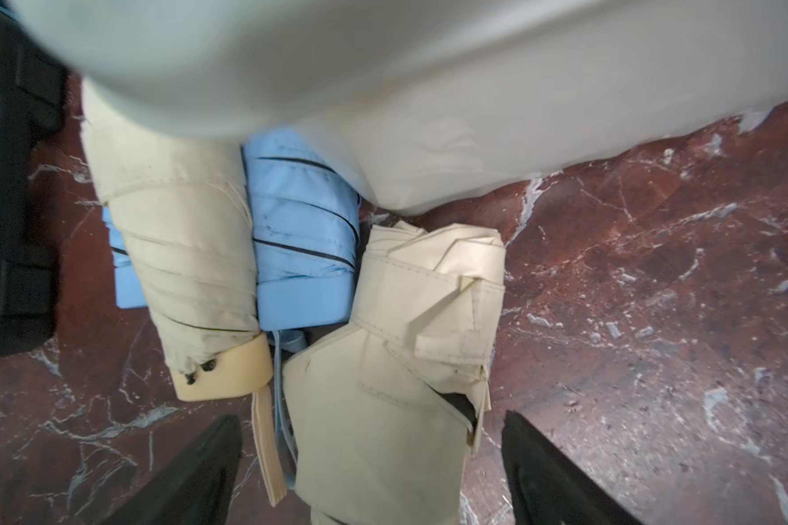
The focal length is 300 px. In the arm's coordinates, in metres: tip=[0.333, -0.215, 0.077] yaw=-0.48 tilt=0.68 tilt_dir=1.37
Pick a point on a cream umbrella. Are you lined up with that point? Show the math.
Cream umbrella: pixel (384, 384)
Spot straight below the gripper: (380, 406)
Gap right in the image ≈ 0.002 m
Gap up in the image ≈ 0.008 m
Image right, in the arm's axes = (cos(yaw), sin(yaw)) = (cos(-0.48), sin(-0.48)) = (0.887, -0.462)
Image up, in the arm's axes = (-sin(yaw), cos(yaw)) = (0.462, 0.887)
Move = gap right * image right + gap up * image up = 0.002 * (0.887, -0.462) + 0.008 * (0.462, 0.887) = (0.005, 0.006) m
New position = tip + move = (0.333, -0.215) + (0.005, 0.006) = (0.338, -0.209) m
Distance to move = sqrt(0.005^2 + 0.006^2) = 0.008 m
Lined up (within 0.02 m)? 0.008 < 0.02, so yes
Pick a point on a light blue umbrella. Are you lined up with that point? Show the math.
Light blue umbrella: pixel (302, 240)
Spot straight below the gripper: (380, 406)
Gap right in the image ≈ -0.040 m
Gap up in the image ≈ 0.067 m
Image right, in the arm's axes = (cos(yaw), sin(yaw)) = (cos(-0.48), sin(-0.48)) = (0.887, -0.462)
Image up, in the arm's axes = (-sin(yaw), cos(yaw)) = (0.462, 0.887)
Move = gap right * image right + gap up * image up = -0.040 * (0.887, -0.462) + 0.067 * (0.462, 0.887) = (-0.005, 0.078) m
New position = tip + move = (0.333, -0.215) + (-0.005, 0.078) = (0.328, -0.137) m
Distance to move = sqrt((-0.005)^2 + 0.078^2) = 0.078 m
Lined up (within 0.02 m)? 0.078 >= 0.02, so no
